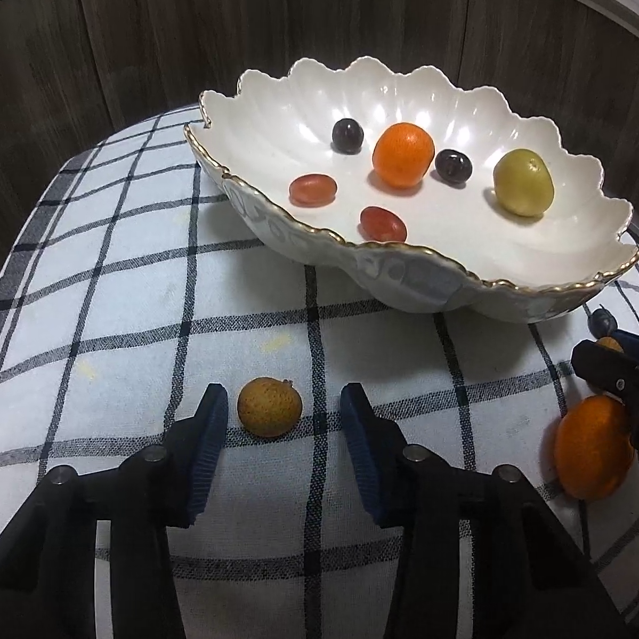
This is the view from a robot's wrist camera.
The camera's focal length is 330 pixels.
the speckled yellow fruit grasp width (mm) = 23
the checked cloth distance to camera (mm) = 153
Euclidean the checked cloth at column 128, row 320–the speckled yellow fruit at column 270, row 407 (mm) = 91
